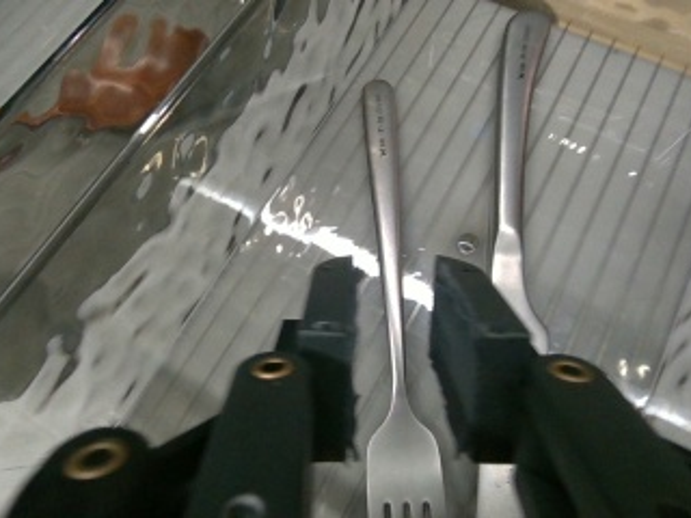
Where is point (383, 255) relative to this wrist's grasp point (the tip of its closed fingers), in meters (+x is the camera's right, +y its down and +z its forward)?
(0.004, -0.008, 0.056)

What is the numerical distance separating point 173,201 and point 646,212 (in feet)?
0.537

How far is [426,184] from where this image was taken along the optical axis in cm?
18.0

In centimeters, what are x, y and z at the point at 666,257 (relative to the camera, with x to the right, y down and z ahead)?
(11.4, 0.0, 16.5)

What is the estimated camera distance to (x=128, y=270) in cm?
12.5

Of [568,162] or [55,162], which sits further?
[568,162]

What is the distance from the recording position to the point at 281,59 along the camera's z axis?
0.476ft

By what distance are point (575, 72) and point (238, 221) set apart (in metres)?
0.151

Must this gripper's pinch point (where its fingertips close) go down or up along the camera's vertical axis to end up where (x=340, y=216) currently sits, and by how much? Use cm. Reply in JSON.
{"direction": "up", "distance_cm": 2.2}

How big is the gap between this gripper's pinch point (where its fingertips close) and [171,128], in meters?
0.065

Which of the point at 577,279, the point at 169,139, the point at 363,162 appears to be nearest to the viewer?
the point at 169,139

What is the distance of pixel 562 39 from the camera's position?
19.9 centimetres

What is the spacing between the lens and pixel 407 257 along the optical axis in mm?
170

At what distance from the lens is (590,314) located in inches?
6.31

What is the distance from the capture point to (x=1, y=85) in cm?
20.9

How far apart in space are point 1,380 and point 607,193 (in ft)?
0.639

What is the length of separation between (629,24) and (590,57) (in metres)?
0.020

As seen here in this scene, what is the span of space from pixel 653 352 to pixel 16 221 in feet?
0.646

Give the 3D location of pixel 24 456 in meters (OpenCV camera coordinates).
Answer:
(-0.072, 0.045, 0.105)

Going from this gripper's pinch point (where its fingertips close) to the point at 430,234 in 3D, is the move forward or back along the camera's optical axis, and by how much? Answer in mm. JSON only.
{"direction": "forward", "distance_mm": 61}

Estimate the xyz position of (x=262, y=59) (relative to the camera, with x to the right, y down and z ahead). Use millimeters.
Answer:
(-24, -58, 136)

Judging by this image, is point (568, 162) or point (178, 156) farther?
point (568, 162)

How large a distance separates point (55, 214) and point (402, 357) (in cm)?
11.5

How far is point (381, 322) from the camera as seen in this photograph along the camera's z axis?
16.3 centimetres

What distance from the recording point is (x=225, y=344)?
163 millimetres

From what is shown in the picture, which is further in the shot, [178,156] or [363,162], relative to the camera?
[363,162]

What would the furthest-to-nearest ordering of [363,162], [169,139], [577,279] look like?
[363,162]
[577,279]
[169,139]
